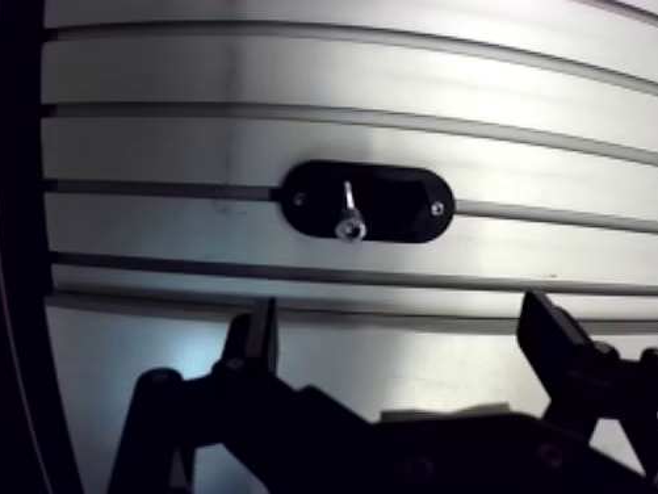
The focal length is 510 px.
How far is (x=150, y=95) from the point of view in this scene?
280 mm

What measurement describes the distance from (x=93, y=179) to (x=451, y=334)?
9.97 inches

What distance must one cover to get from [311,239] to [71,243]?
0.526 feet

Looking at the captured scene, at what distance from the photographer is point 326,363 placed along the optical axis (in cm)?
32.8

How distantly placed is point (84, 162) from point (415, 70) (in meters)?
0.212

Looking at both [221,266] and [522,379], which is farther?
[522,379]

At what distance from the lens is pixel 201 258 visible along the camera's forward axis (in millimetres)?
311

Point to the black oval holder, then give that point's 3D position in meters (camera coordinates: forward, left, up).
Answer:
[406,205], at (0.293, -0.045, 0.024)

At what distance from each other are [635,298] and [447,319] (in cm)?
15.6

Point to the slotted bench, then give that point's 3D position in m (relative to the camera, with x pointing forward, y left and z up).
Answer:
(573, 130), at (0.295, -0.159, 0.076)

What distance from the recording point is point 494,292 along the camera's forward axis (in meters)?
0.327

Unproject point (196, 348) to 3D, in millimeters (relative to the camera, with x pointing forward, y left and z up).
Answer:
(318, 87, -67)

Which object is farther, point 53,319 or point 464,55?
point 53,319

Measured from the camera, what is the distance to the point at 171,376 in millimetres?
118

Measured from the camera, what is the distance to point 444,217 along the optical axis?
0.299 metres

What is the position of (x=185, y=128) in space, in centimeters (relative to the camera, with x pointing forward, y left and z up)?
(28.7, 8.5, 7.1)

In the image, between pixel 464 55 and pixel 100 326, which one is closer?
pixel 464 55

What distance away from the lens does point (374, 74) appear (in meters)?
0.283

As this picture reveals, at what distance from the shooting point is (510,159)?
11.81 inches
